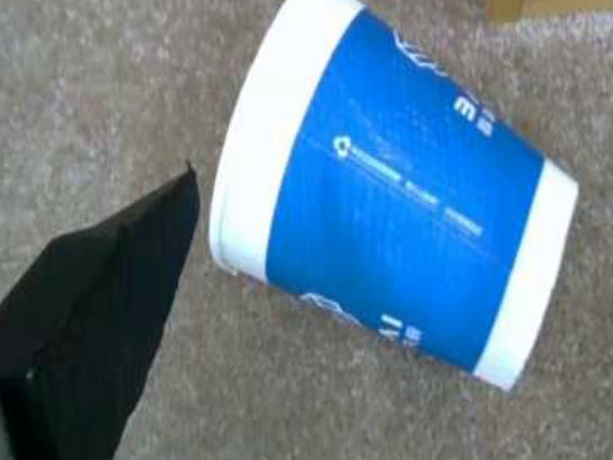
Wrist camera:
1. i need the depth for the surface at (x=473, y=274)
(in centimeters)
18 cm
2. Depth estimate for the surface at (x=115, y=76), please. (in centimeters)
29 cm
3. How much distance separates the camera from the surface at (x=210, y=363)? (in centimeters)
24 cm
4. please estimate depth for the surface at (x=108, y=29)
(in centimeters)
30 cm
5. What is the depth value of the surface at (x=275, y=158)? (in centimeters)
18 cm
6. Using depth, how far is the surface at (x=275, y=158) from the surface at (x=432, y=215)? (in centimeters)
5 cm
